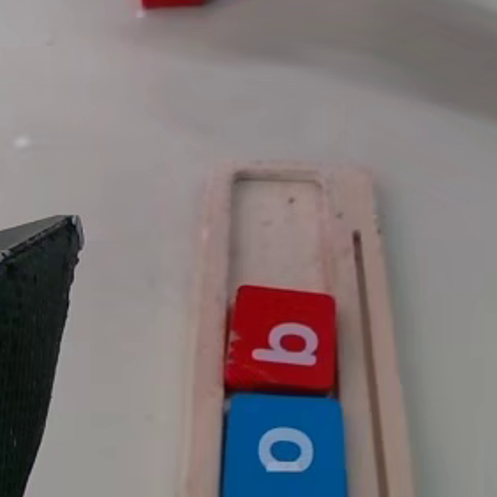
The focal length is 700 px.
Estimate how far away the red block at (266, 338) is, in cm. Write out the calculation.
Actual size ≈ 3.2 cm
Opposite edges: (227, 337), (335, 341)
Size in the image = sqrt((335 - 227)^2 + (341 - 337)^2) = 108 px
Distance from the camera = focal length * actual size / size in the image = 700 * 3.2 / 108 = 20.7 cm
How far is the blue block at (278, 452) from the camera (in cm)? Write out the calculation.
Actual size ≈ 3.2 cm
Opposite edges: (225, 452), (344, 454)
Size in the image = sqrt((344 - 225)^2 + (454 - 452)^2) = 119 px
Distance from the camera = focal length * actual size / size in the image = 700 * 3.2 / 119 = 18.8 cm
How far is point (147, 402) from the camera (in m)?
0.201
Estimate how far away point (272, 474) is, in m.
0.182
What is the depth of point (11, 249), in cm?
8.2
